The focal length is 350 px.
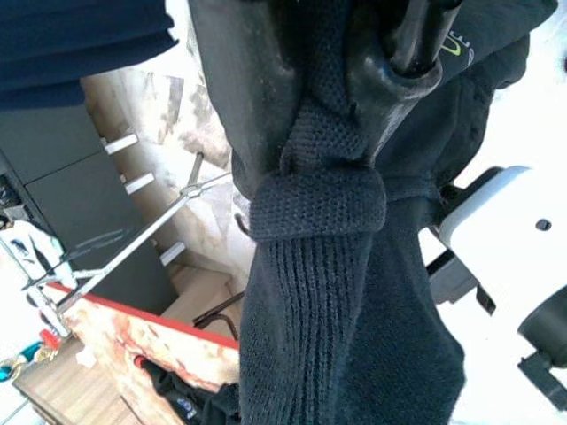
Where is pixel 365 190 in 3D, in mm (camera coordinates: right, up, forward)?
(15, 5, 63)

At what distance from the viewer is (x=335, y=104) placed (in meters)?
0.062

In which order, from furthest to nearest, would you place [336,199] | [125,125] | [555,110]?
[125,125]
[555,110]
[336,199]

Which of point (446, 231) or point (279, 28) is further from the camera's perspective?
point (446, 231)

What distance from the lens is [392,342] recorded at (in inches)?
3.89

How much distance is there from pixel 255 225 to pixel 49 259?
4.334 ft

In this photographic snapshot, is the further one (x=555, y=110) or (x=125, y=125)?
(x=125, y=125)

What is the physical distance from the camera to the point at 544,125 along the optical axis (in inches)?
30.07

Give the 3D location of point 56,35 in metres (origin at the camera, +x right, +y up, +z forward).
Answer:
(-0.427, 0.348, 0.659)

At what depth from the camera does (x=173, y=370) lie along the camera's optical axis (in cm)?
80.2

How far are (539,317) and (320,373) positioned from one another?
141 millimetres

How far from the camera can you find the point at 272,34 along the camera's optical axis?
6.6 cm

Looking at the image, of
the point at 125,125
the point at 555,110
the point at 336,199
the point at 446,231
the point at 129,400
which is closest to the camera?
the point at 336,199

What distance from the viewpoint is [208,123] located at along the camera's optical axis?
1196mm

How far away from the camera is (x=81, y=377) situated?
131.2 centimetres

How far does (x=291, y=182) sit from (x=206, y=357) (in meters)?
0.686

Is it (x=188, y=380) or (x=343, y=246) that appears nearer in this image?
(x=343, y=246)

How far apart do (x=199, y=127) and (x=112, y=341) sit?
0.732 metres

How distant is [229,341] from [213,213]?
0.857m

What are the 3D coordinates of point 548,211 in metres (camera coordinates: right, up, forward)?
(0.108, 0.003, 0.139)

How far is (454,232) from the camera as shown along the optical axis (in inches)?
5.91

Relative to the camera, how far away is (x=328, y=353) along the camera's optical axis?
0.065m
